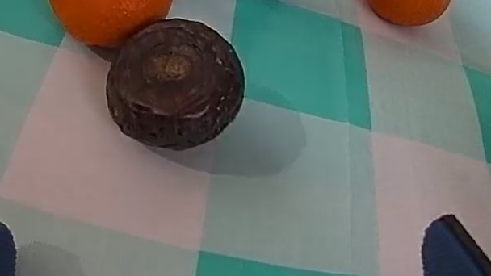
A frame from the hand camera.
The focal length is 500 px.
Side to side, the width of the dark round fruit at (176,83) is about 3.9 cm.
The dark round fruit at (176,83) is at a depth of 13.5 cm.
